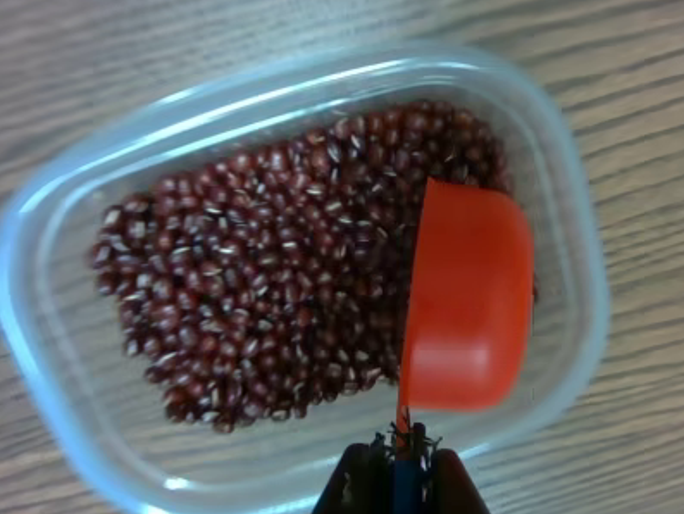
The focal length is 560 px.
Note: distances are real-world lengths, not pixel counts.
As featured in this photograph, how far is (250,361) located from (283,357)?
0.036 feet

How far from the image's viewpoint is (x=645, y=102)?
20.5cm

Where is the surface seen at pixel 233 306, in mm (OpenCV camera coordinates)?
(-35, 16, 191)

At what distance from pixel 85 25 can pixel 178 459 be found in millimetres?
171

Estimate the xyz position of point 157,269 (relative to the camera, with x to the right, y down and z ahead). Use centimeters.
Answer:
(-5.7, 0.4, 18.6)

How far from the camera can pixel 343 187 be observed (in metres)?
0.182

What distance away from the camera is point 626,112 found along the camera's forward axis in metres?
0.206

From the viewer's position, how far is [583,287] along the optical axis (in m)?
0.222

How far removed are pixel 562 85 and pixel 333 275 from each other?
0.113m

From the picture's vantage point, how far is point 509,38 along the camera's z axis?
0.202 m

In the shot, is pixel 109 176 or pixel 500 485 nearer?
pixel 109 176

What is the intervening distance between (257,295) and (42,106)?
4.13 inches

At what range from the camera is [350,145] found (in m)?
0.177

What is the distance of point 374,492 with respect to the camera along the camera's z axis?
74mm

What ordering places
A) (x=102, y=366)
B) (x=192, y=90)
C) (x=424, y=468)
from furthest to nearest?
(x=102, y=366), (x=192, y=90), (x=424, y=468)

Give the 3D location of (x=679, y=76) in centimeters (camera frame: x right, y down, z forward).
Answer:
(13.1, -7.0, 20.2)

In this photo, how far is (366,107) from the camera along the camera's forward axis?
17.9 cm

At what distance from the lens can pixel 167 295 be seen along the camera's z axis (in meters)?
0.187

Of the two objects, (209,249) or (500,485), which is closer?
(209,249)

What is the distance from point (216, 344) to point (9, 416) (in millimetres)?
110

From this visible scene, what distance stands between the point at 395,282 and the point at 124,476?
0.148 m

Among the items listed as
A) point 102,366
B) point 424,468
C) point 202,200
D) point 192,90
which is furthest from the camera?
point 102,366

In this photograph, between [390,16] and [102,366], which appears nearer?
[390,16]
